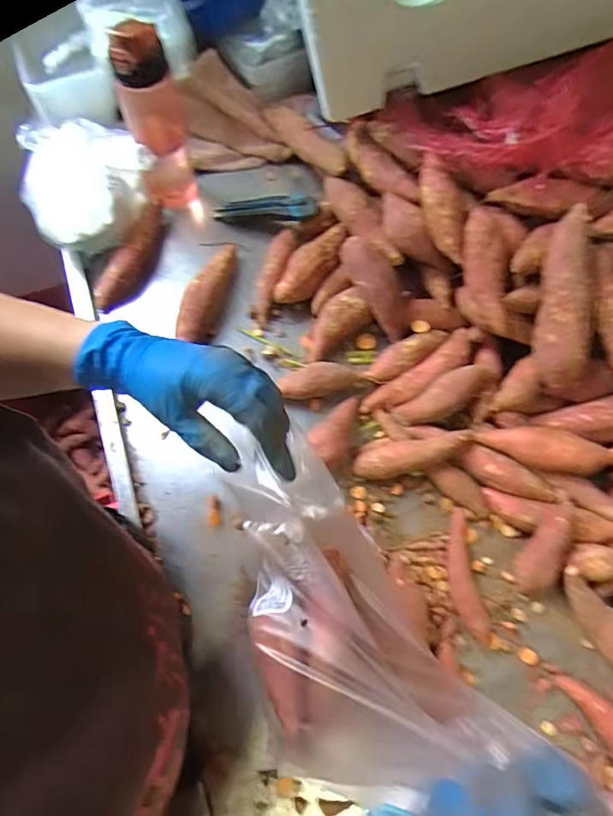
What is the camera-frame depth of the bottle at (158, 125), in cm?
61.7
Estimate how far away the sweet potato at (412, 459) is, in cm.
55.4
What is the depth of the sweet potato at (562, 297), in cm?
51.1
